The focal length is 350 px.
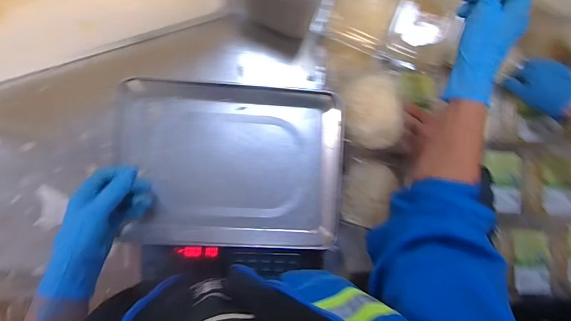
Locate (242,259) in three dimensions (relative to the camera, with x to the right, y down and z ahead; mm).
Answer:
(-69, 159, 553)

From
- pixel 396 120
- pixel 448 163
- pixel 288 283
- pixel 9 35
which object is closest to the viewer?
pixel 288 283

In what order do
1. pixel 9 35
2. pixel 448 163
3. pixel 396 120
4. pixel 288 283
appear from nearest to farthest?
1. pixel 288 283
2. pixel 448 163
3. pixel 396 120
4. pixel 9 35

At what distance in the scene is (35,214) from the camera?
583 millimetres

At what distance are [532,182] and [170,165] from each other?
616mm

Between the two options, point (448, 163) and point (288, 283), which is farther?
point (448, 163)

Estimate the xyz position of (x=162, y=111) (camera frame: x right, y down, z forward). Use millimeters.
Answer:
(-183, -72, 512)

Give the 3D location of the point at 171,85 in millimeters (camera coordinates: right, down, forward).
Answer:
(-169, -111, 511)

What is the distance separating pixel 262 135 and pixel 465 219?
29.9cm

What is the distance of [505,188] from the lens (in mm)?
611

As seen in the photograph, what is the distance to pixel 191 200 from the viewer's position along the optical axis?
1.749 feet

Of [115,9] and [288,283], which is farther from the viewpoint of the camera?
[115,9]

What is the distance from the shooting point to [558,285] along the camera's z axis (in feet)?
1.990

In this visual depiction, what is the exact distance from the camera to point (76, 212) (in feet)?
1.309

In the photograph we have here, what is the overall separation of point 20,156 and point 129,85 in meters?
0.271

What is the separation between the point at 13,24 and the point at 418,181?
0.681 metres

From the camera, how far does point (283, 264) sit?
56.2 cm

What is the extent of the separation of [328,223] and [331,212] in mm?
18

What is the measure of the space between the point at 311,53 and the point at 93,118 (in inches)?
16.43

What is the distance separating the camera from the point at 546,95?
567 mm

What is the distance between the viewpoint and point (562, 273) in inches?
23.74

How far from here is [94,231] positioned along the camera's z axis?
0.398m
